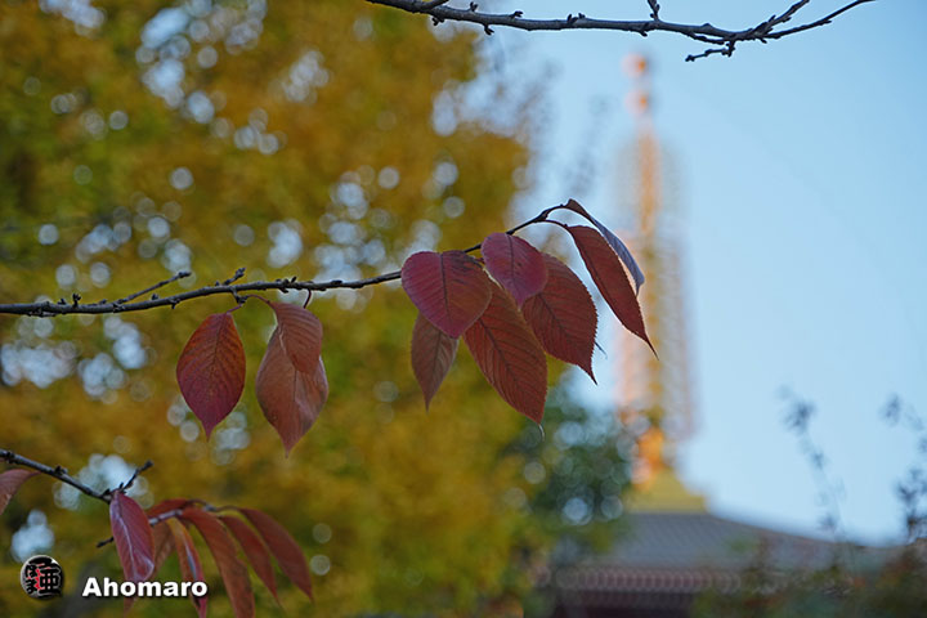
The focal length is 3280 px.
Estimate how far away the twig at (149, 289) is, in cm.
202.0
